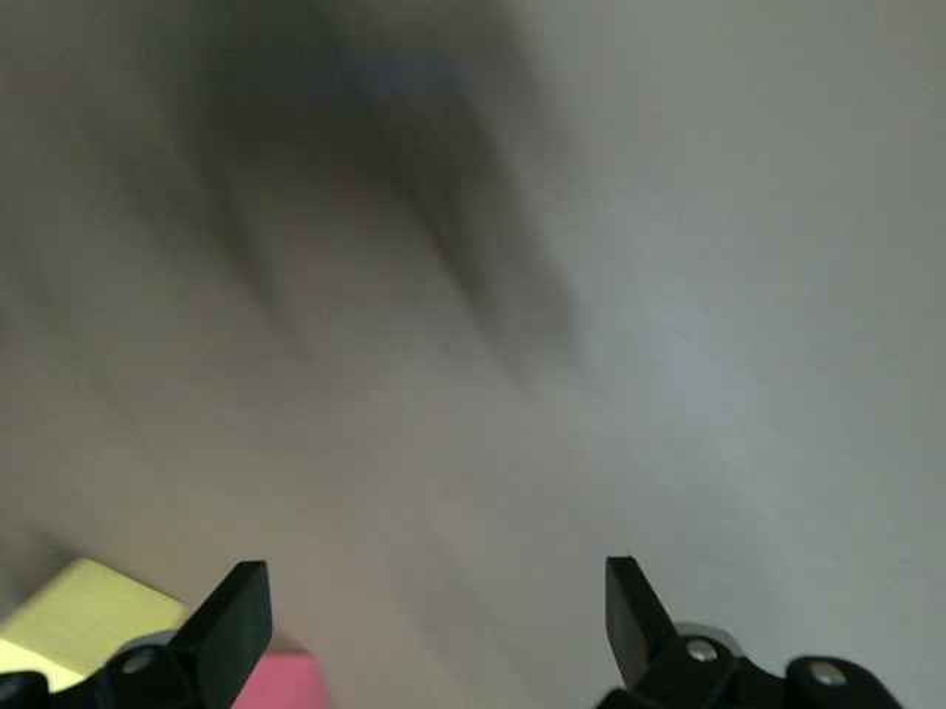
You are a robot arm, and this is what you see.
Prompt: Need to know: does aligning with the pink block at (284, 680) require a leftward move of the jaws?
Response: yes

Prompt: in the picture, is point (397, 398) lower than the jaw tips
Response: no

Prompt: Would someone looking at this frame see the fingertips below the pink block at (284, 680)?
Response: no

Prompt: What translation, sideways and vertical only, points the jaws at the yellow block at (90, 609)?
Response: 19.0 centimeters to the left; 8.8 centimeters down

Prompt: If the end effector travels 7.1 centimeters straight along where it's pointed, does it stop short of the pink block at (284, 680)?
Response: yes

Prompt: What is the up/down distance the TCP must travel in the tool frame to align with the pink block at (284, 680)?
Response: 15.2 centimeters down

